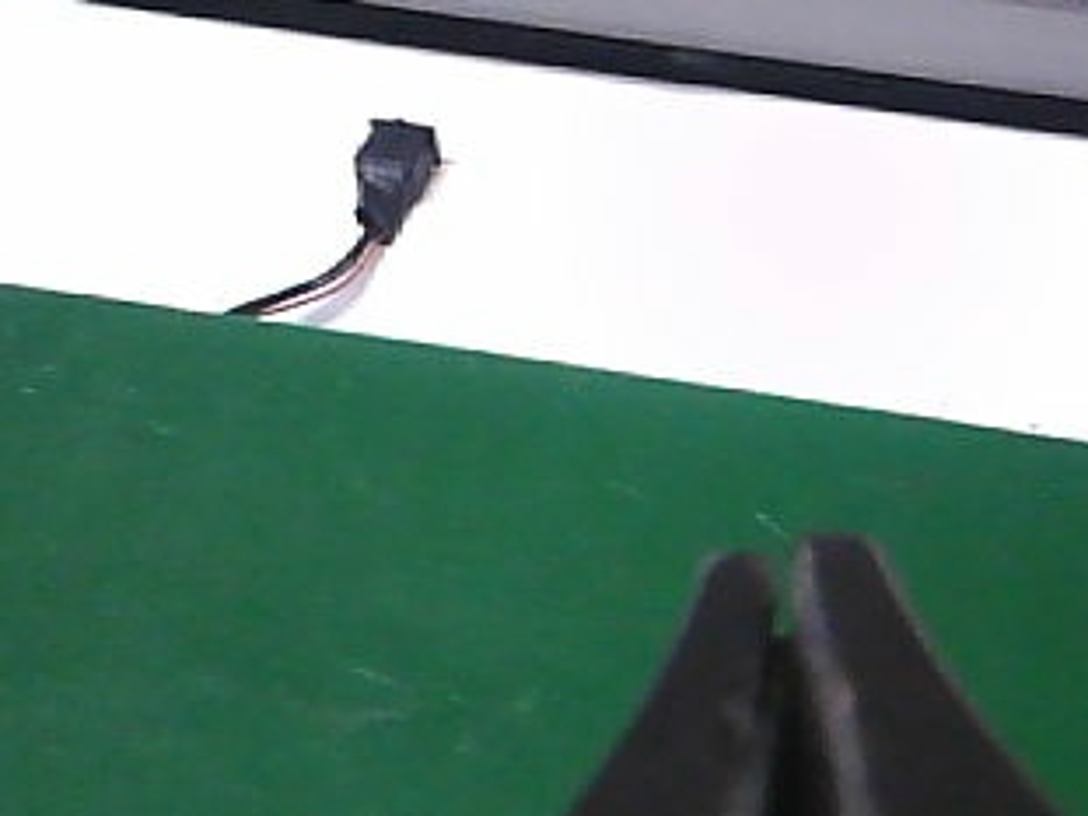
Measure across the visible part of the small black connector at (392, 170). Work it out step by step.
Real span ≈ 3.6 cm
Opposite edges: (364, 228), (416, 124)
Span in pixels = √((416 - 364)² + (228 - 124)²) = 116 px
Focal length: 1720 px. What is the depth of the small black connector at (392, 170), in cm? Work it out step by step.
Depth = focal length × real span / span in pixels = 1720 × 3.6 / 116 = 53.4 cm
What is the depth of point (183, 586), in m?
0.35
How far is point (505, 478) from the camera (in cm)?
36.3
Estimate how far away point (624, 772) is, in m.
0.09
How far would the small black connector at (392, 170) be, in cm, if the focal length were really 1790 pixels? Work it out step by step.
Depth = focal length × real span / span in pixels = 1790 × 3.6 / 116 = 55.6 cm
